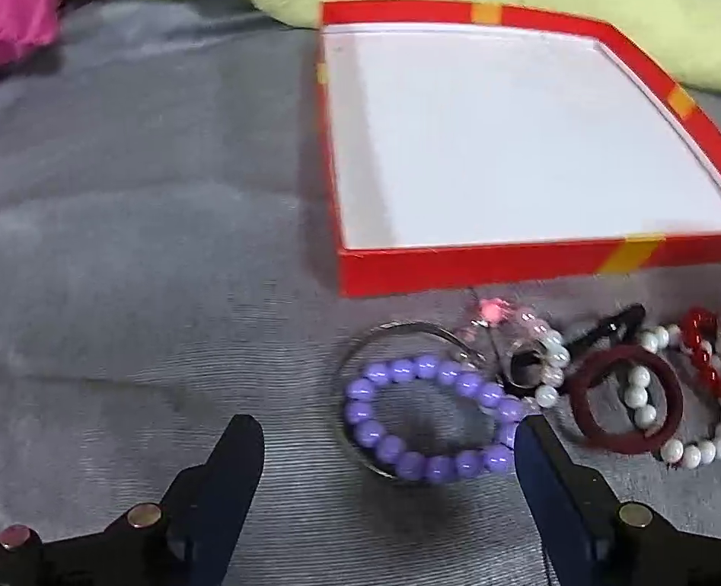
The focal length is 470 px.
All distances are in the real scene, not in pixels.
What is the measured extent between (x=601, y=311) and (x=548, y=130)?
13.4 cm

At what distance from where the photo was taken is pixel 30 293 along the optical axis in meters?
0.194

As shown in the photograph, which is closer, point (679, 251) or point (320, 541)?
point (320, 541)

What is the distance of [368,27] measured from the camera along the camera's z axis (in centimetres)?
34.2

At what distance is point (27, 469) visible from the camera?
144 mm

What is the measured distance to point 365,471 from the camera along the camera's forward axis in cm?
15.6

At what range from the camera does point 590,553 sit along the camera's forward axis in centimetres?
6.4

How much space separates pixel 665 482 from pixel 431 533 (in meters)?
0.100

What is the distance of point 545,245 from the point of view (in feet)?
0.606

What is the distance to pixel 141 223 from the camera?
0.722ft

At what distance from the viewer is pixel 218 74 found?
0.313m

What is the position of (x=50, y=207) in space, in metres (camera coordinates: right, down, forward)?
(-0.182, -0.050, 0.227)

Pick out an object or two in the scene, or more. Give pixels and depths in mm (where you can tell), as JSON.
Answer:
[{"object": "white floor", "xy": [538, 148], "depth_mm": 258}, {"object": "purple beaded bracelet", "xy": [430, 417]}, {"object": "grey cloth", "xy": [83, 314], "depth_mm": 188}]

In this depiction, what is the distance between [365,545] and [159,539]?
93 mm

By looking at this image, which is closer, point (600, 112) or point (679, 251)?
point (679, 251)

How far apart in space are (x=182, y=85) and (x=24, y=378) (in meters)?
0.237

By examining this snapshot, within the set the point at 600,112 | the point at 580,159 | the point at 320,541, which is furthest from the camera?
the point at 600,112

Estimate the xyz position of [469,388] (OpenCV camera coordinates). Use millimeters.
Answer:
(39, 34, 164)
